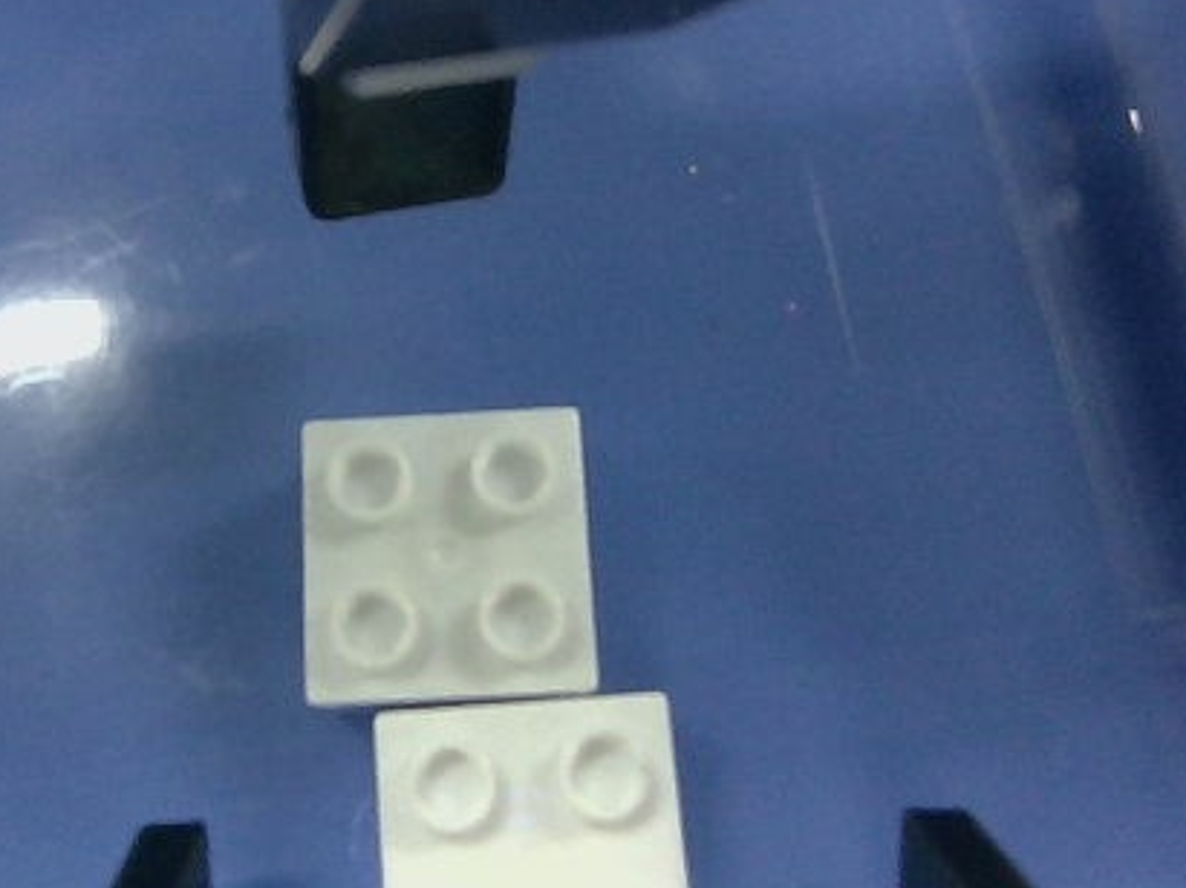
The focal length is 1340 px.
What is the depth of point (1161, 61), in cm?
17.8
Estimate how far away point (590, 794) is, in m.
0.143
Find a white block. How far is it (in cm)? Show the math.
Position in the image: (532, 817)
Edges: (386, 873), (682, 852)
Span in the image = √((682 − 386)² + (873 − 852)²) = 297 px
Actual span ≈ 3.1 cm
Depth = focal length × actual span / span in the image = 1340 × 3.1 / 297 = 14.0 cm
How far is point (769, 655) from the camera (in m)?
0.164
